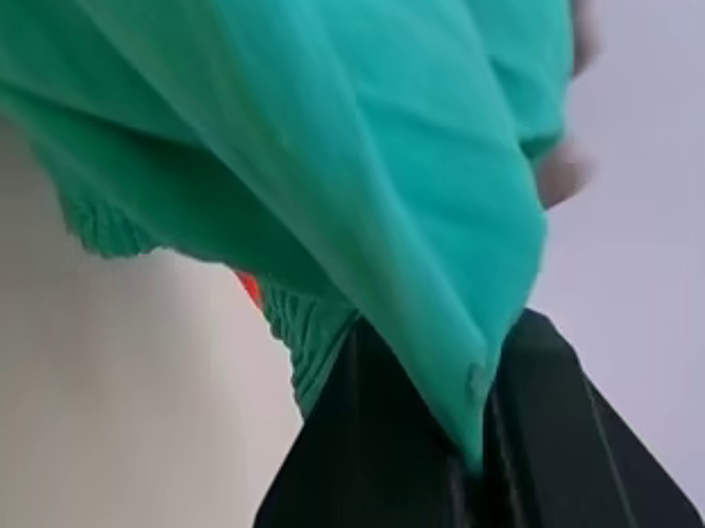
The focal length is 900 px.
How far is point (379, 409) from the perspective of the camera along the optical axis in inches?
2.69

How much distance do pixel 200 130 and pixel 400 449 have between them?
0.03 m

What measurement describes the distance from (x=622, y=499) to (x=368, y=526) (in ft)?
0.06

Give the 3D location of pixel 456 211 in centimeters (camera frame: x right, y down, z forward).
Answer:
(0.9, -0.4, 7.4)

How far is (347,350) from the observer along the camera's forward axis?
0.238 ft

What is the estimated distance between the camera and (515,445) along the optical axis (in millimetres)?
68

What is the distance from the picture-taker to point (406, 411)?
0.07 meters

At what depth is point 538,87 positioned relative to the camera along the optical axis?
0.344 feet

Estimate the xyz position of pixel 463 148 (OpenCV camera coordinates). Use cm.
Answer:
(0.9, -1.0, 7.5)

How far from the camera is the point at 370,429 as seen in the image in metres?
0.07

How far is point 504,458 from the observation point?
2.65 inches

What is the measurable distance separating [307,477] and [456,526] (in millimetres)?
11

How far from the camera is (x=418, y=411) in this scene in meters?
0.07

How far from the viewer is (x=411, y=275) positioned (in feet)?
0.22

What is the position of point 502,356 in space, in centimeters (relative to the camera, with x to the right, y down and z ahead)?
(1.2, 0.8, 7.3)
